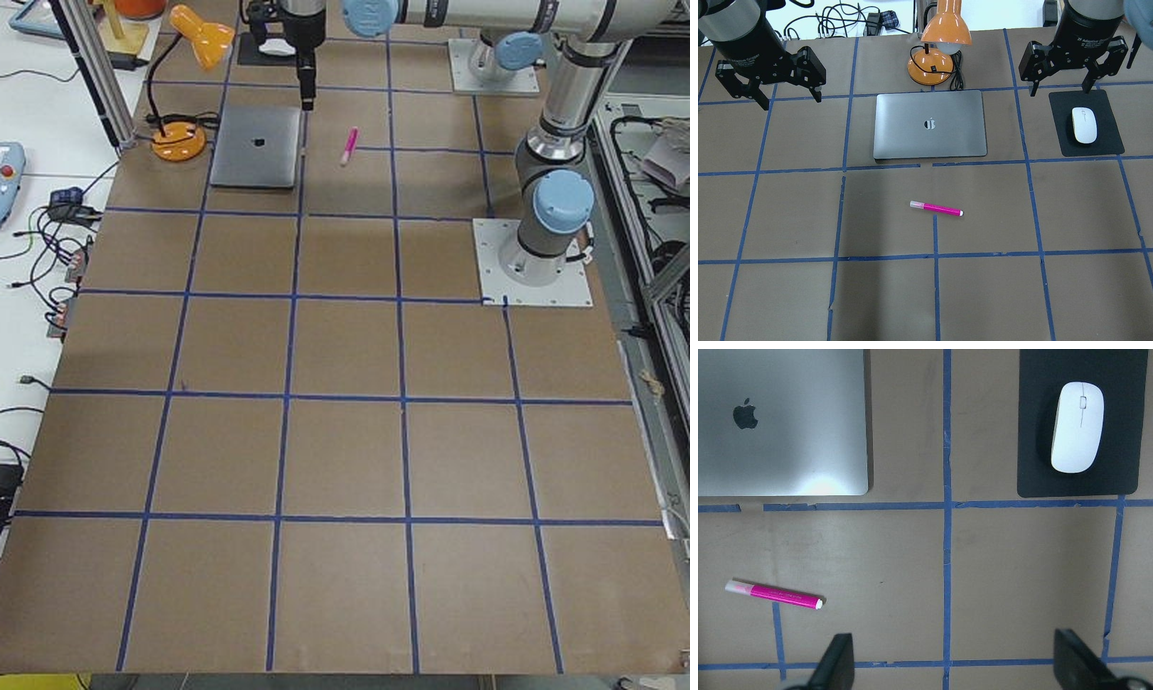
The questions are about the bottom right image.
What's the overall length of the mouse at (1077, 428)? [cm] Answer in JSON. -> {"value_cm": 11.3}
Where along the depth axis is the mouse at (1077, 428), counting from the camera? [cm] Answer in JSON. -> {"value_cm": 41.1}
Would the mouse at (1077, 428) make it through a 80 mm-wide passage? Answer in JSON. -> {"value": true}
